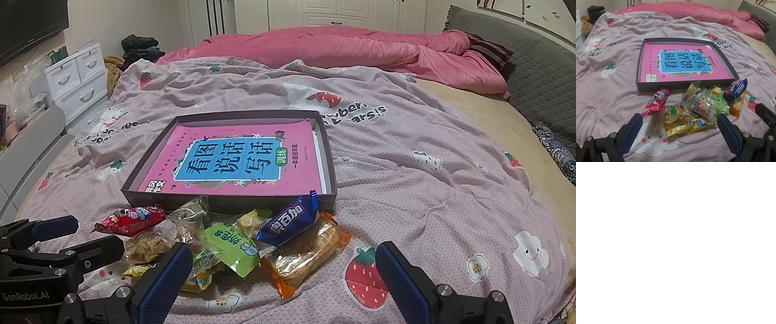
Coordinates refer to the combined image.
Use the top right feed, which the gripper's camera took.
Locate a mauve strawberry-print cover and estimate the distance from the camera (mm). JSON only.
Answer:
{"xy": [603, 89], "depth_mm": 209}

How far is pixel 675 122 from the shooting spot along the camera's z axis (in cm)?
16.6

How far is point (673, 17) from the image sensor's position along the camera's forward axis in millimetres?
612

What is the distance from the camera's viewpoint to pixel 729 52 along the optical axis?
1.312ft

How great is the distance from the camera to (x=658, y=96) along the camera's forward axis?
0.604ft

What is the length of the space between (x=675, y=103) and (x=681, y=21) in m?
0.545

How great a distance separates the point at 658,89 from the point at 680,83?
5.3 centimetres

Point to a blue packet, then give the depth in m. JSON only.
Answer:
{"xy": [736, 89], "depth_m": 0.202}

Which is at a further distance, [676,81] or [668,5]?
[668,5]

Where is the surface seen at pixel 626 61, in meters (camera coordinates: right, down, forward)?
(-0.162, -0.065, 0.288)

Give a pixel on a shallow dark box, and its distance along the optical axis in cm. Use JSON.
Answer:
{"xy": [654, 88], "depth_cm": 22.8}

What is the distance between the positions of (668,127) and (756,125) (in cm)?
24.7

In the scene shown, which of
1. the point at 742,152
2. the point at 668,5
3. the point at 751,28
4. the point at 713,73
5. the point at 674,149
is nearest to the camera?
the point at 742,152

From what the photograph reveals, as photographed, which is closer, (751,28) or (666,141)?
(666,141)

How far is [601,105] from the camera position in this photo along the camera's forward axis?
0.605 ft

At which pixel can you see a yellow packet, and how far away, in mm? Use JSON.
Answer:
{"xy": [689, 126], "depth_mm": 171}

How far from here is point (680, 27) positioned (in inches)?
18.30

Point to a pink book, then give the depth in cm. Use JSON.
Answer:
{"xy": [684, 64], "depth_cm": 30.8}

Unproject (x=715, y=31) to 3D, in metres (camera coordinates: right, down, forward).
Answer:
(0.249, -0.322, 0.528)

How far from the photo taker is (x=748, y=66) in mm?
349

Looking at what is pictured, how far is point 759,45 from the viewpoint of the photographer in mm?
697

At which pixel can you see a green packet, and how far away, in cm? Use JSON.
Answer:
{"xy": [716, 104], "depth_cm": 17.1}

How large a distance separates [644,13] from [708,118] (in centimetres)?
69.9
